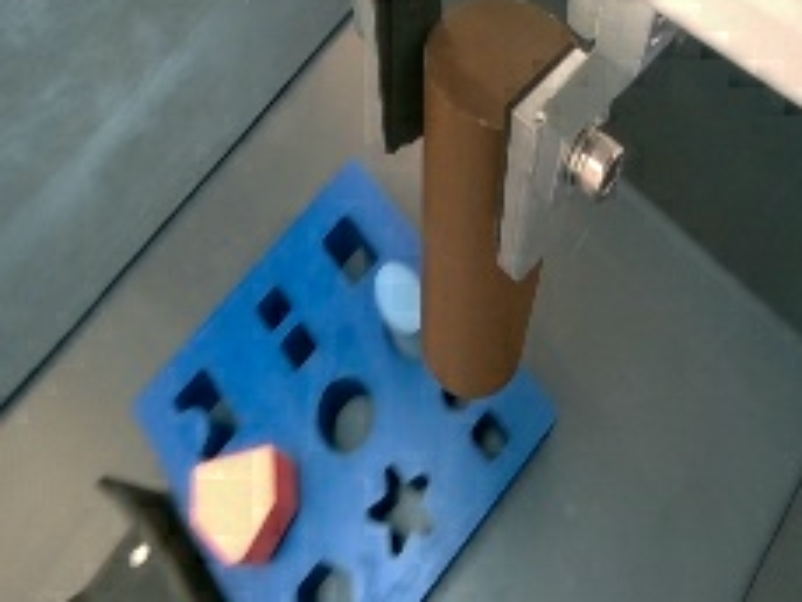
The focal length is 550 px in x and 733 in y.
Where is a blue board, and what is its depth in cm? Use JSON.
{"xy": [302, 341], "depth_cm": 43.9}
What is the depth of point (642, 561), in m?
0.398
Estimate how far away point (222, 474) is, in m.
0.343
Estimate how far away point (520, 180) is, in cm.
11.8
